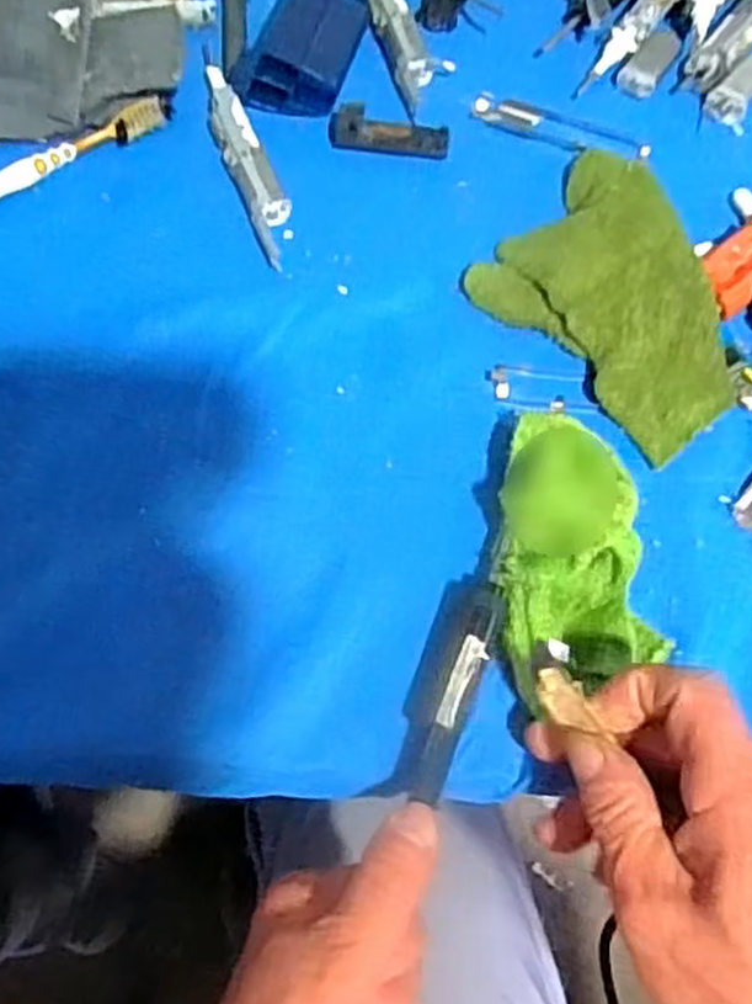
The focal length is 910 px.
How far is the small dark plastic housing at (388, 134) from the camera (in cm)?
46.6
